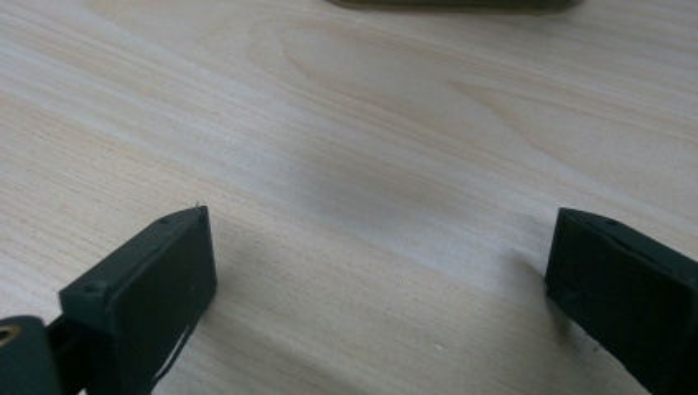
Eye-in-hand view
the spot at pixel (145, 186) camera range	4.4 in
sensor-to-spot at pixel (311, 61) distance	5.4 in
the spot at pixel (400, 37) z distance from camera	5.7 in
depth order the spot at pixel (656, 97) vs the spot at pixel (175, 318) - farther	the spot at pixel (656, 97)
the spot at pixel (311, 61) / the spot at pixel (400, 37) distance	1.5 in
range to the spot at pixel (381, 265)	4.0 in
camera-to-spot at pixel (489, 83) distance	5.2 in
